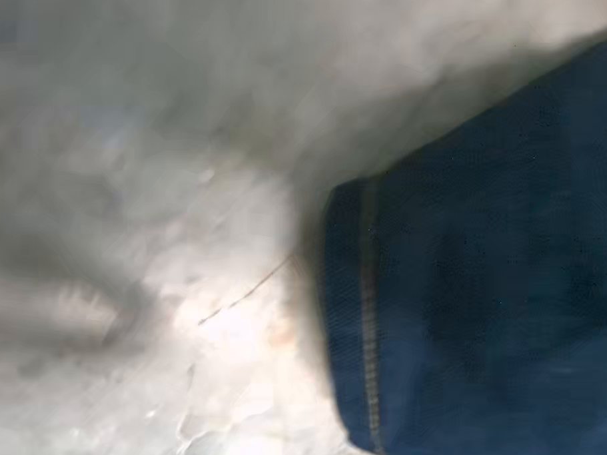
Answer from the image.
- Give me the depth of the spot at (x=126, y=229).
- About 12.7 centimeters.
- How far are the spot at (x=530, y=130) and the spot at (x=0, y=438) from each other?
- About 17.6 centimeters.
- What is the depth value of the spot at (x=89, y=339)?
- About 13.2 centimeters.
- Please determine how far apart the spot at (x=197, y=34) and the spot at (x=126, y=229) are.
- About 4.9 centimeters.
- What distance separates the spot at (x=530, y=130) from the camera?
- About 14.3 centimeters.
- I'm wondering how far the spot at (x=424, y=83) is from the spot at (x=371, y=400).
- About 9.7 centimeters.
- What's the range from the camera to the spot at (x=197, y=34)?
- About 12.0 centimeters.
